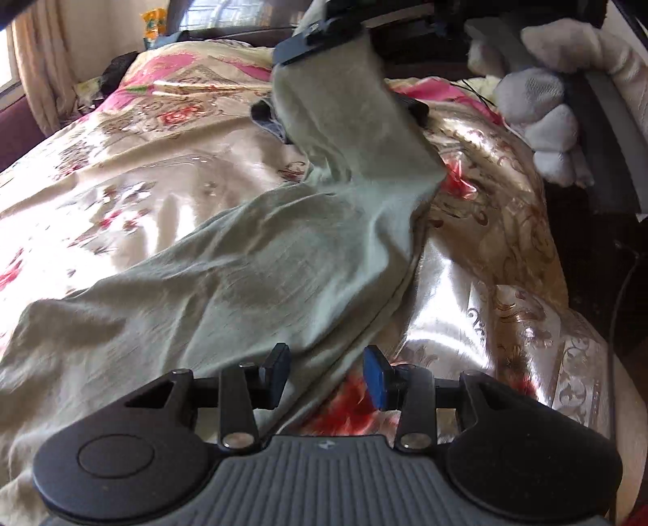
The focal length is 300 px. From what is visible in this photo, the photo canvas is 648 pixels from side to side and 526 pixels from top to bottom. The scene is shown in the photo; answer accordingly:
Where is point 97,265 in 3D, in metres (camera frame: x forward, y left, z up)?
(0.232, 0.223, 0.015)

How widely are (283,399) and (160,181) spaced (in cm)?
31.7

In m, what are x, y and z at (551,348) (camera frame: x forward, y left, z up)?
(0.150, -0.144, -0.043)

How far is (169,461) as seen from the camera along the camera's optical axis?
0.158 feet

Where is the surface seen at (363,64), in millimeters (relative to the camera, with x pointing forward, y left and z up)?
(139, -21, 123)

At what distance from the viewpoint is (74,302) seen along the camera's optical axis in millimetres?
192

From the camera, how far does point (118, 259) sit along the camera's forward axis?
237mm

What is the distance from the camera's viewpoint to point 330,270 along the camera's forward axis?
0.728 ft

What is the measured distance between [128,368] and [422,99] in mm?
614

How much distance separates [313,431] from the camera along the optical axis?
15.2 centimetres

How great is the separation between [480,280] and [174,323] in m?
0.21

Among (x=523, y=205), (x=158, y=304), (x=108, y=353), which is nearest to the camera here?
(x=108, y=353)

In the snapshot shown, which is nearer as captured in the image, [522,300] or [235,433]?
[235,433]

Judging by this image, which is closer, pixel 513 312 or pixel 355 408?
pixel 355 408

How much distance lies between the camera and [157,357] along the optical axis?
175 mm

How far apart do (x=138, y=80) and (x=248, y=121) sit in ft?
2.08

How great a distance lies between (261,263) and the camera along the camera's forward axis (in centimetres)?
22.7

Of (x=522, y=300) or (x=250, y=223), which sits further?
(x=250, y=223)

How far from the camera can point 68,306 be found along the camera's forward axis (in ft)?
0.62

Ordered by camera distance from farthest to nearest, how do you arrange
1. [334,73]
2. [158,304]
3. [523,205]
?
1. [523,205]
2. [158,304]
3. [334,73]

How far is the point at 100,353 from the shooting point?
0.17 metres

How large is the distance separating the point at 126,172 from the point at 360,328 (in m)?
0.42

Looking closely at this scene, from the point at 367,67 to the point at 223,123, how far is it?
40.2 centimetres
